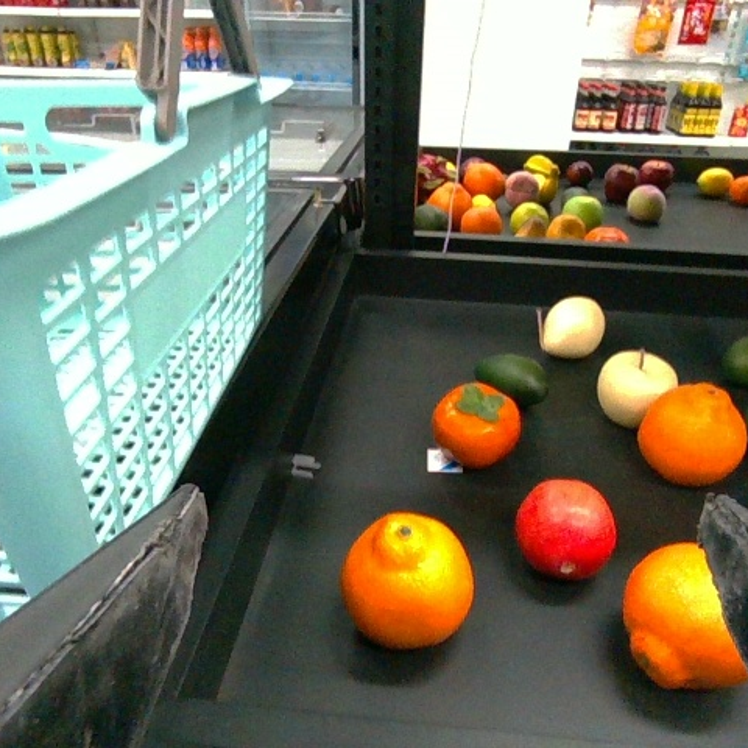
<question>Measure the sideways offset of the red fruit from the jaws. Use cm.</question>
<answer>12.7 centimetres to the right.</answer>
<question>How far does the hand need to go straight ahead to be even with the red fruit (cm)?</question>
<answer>28.8 centimetres along the approach axis.</answer>
